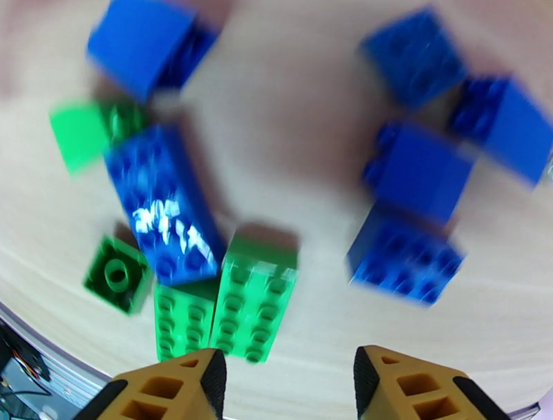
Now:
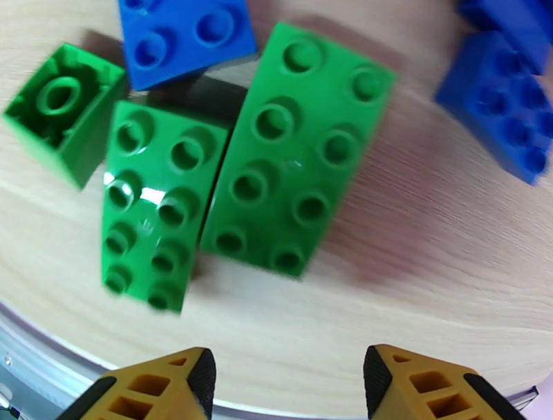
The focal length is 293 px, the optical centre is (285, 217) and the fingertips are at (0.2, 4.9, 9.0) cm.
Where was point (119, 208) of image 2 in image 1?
[164, 332]
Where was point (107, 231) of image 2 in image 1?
[159, 340]
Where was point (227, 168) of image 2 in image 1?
[216, 320]
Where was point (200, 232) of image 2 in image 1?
[208, 344]
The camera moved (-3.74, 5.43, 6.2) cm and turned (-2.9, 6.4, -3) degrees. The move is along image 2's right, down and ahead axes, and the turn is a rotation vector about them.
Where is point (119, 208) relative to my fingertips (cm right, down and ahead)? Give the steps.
In image 1: (164, 332)
Lens distortion: too large to triangulate
Estimated depth ≈ 7.1 cm
Right of the camera ≈ -4.6 cm
Down from the camera ≈ -0.3 cm
From the fingertips = (right, down, depth) − fingertips = (-4.6, -0.3, 7.1) − (0.2, 4.9, 9.0) = (-4.8, -5.2, -1.9) cm
Is that point where the fingertips would close? no
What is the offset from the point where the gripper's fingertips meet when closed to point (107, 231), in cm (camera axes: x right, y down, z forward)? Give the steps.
In image 1: (159, 340)
Lens distortion: too large to triangulate
Estimated depth ≈ 7.4 cm
Right of the camera ≈ -5.3 cm
Down from the camera ≈ 0.4 cm
From the fingertips = (right, down, depth) − fingertips = (-5.3, 0.4, 7.4) − (0.2, 4.9, 9.0) = (-5.5, -4.5, -1.6) cm
Is that point where the fingertips would close? no
